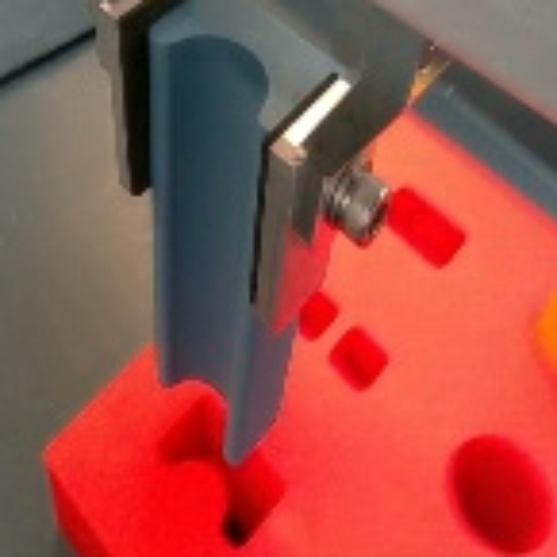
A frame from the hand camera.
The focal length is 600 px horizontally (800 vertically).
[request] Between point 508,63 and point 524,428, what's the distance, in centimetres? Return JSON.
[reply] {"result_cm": 20.0}
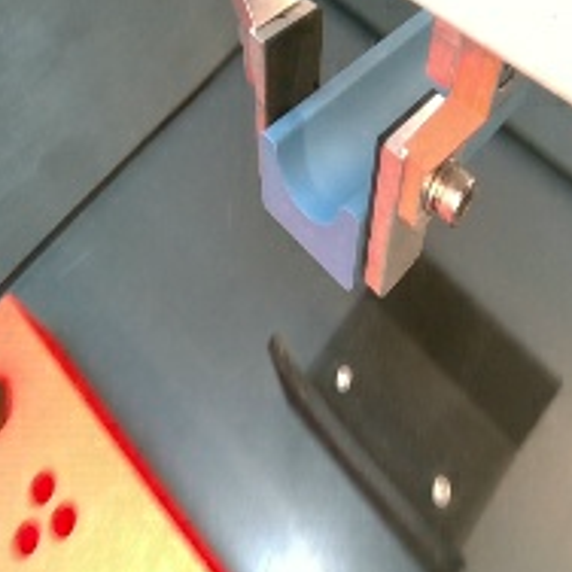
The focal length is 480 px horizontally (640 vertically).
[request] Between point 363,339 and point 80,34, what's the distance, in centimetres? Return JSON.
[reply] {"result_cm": 27.4}
